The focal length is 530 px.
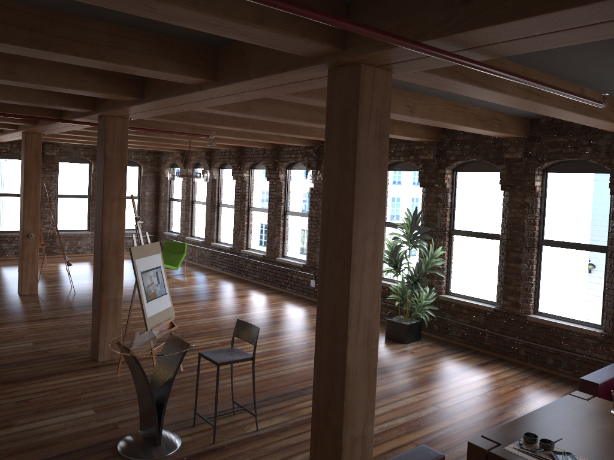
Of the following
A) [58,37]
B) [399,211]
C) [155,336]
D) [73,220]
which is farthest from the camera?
[73,220]

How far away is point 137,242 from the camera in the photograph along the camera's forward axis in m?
16.4

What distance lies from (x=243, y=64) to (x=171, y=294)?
778cm

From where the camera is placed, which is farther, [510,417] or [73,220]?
[73,220]

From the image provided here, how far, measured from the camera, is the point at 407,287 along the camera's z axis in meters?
8.06

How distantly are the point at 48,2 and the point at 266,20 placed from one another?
1513mm

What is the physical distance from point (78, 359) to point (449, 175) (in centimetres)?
593

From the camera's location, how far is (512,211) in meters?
7.50

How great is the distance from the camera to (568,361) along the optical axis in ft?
22.6

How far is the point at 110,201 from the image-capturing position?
6.63 m

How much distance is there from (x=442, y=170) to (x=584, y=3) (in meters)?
6.44

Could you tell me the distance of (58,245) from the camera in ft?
49.1

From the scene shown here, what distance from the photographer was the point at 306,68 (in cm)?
337

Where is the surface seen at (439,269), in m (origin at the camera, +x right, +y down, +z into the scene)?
(2.12, 1.03, 8.50)

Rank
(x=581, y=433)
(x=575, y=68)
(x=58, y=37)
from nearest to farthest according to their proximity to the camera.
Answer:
(x=58, y=37) < (x=581, y=433) < (x=575, y=68)

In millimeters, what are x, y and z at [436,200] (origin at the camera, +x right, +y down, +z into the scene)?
(2072, -82, 8517)

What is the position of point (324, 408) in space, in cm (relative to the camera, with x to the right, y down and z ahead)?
(11, 128, 335)

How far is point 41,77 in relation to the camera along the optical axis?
4718mm

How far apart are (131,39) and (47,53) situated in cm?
56

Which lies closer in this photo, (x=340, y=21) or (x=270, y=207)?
(x=340, y=21)

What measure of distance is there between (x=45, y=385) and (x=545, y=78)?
5952mm

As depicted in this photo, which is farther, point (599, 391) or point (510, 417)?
point (510, 417)

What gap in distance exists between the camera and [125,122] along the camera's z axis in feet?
22.0
